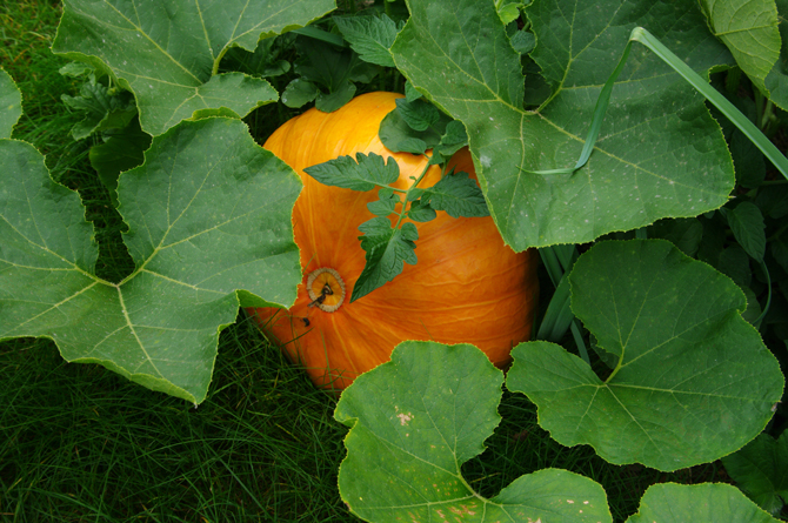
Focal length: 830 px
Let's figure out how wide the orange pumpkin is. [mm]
Approximately 330 millimetres
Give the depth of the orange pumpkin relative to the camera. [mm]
Approximately 824 millimetres
